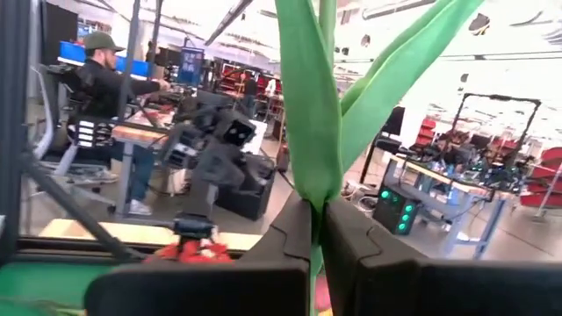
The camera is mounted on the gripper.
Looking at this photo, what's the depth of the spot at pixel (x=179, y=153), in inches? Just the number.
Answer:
15
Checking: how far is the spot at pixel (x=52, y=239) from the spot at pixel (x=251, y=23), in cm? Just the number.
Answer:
475
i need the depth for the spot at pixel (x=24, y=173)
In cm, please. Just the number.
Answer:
55
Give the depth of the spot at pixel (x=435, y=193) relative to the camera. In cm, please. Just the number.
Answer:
364
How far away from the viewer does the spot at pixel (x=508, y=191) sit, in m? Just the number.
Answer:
3.21
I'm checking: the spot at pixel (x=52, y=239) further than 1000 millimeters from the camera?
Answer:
No.
